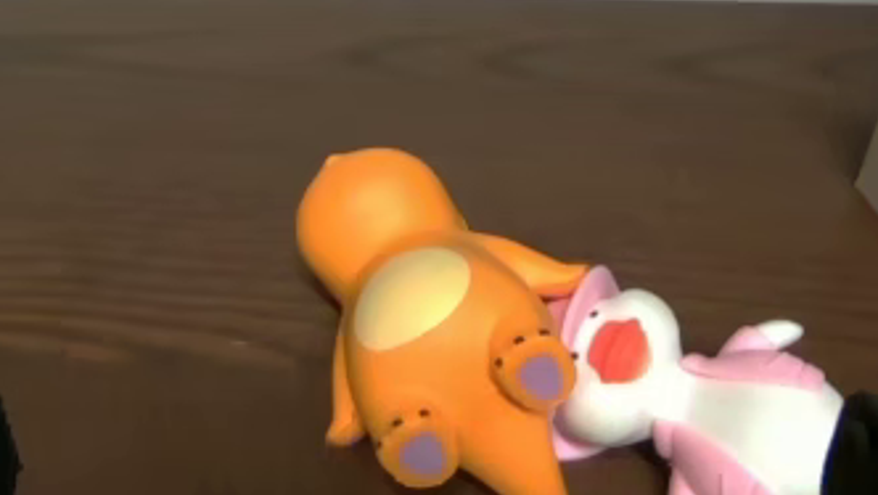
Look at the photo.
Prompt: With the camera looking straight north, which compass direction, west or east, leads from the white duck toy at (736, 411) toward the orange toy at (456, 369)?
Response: West.

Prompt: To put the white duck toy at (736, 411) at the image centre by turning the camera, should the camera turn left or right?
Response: Right.

